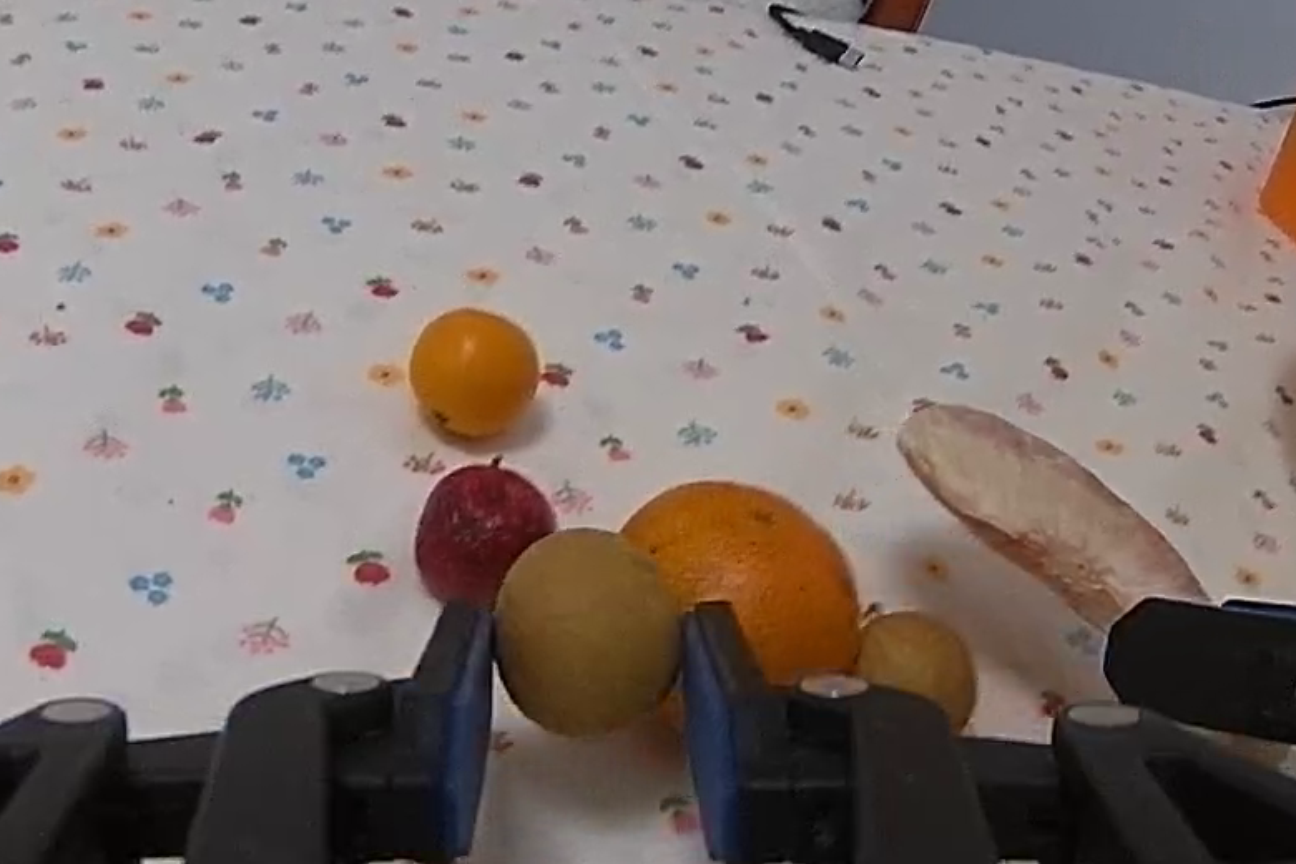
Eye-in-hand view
Q1. For the orange fruit at (472,364) and the small round brown fruit at (584,605), which is farther from the camera?
(A) the small round brown fruit (B) the orange fruit
A1. B

Q2. Check whether the orange fruit at (472,364) measures more than 5 cm from side to side.
(A) No (B) Yes
A2. A

Q3. Using depth, how far is the small round brown fruit at (584,605) from the orange fruit at (472,364)?
(A) 9.5 cm (B) 1.0 cm (C) 4.5 cm (D) 2.1 cm
A3. A

